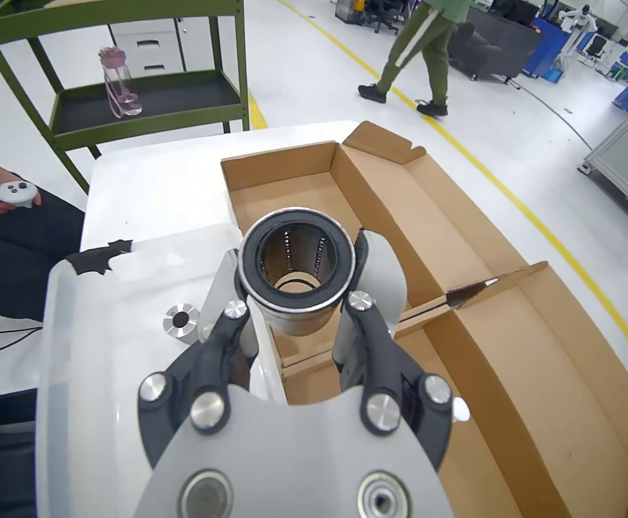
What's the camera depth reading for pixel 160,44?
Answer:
Approximately 4.2 feet.
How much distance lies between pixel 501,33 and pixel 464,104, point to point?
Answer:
Approximately 3.0 feet.
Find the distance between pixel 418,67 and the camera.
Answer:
Approximately 8.3 feet.
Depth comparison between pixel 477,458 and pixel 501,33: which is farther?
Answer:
Pixel 501,33.
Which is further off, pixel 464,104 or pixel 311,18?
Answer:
Pixel 311,18.
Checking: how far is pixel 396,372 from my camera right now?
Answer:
Approximately 0.2 feet.
